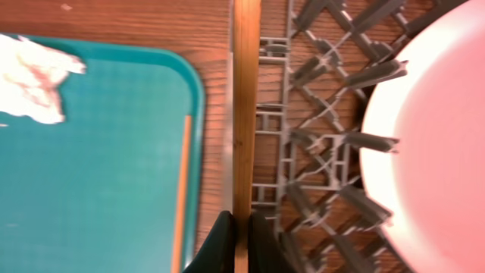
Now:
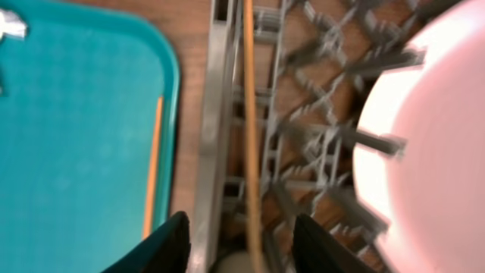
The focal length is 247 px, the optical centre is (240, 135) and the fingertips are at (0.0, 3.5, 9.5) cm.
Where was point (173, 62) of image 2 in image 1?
[199, 85]
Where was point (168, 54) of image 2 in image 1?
[194, 79]
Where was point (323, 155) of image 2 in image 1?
[333, 160]
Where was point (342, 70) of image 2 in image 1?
[344, 85]
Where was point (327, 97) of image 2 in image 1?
[332, 106]
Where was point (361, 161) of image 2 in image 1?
[367, 159]
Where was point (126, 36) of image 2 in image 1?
[160, 67]
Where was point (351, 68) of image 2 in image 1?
[351, 82]
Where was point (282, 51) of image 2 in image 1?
[290, 70]
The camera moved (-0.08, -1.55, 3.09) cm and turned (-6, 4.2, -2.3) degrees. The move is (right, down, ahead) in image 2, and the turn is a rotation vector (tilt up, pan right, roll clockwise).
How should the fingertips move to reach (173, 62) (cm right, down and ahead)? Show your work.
In image 1: (199, 85)
Lens distortion: small
Corrected for the turn = (199, 85) rotated by (6, -4.2, 2.3) degrees = (181, 54)
Parallax in x = 181 − 173 = 8 px, too small to triangulate
Estimated depth ≈ 20.0 cm
Right of the camera = (x − centre x) × depth ÷ focal length = (173 − 240) × 20.0 ÷ 247 = -5.4 cm
Down from the camera = (y − centre y) × depth ÷ focal length = (62 − 135) × 20.0 ÷ 247 = -5.9 cm
Offset = (right, down, depth) − fingertips = (-5.4, -5.9, 20.0) − (0.0, 3.5, 9.5) = (-5.4, -9.4, 10.5) cm
Between the fingers? no
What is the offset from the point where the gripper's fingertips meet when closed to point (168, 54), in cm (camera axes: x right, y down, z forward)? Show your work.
In image 1: (194, 79)
Lens distortion: small
Corrected for the turn = (194, 79) rotated by (6, -4.2, 2.3) degrees = (176, 48)
Parallax in x = 176 − 168 = 8 px, too small to triangulate
Estimated depth ≈ 19.9 cm
Right of the camera = (x − centre x) × depth ÷ focal length = (168 − 240) × 19.9 ÷ 247 = -5.8 cm
Down from the camera = (y − centre y) × depth ÷ focal length = (54 − 135) × 19.9 ÷ 247 = -6.5 cm
Offset = (right, down, depth) − fingertips = (-5.8, -6.5, 19.9) − (0.0, 3.5, 9.5) = (-5.8, -10.0, 10.4) cm
Between the fingers? no
